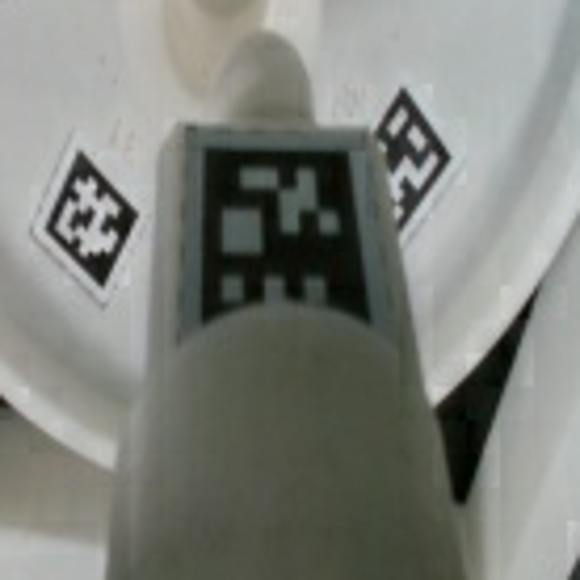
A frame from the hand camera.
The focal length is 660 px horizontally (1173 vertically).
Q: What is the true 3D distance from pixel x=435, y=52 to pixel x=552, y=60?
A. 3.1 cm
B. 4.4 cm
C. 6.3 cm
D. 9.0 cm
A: A.
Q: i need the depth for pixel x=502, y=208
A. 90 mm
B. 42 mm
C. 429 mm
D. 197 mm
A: D.
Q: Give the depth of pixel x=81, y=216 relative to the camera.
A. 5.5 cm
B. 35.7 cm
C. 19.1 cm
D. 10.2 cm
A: C.
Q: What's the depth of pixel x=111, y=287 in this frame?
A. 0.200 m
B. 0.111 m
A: A.
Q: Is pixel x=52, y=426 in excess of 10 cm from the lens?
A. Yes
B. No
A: A.
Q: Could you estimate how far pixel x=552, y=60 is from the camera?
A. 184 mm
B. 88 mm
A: A.
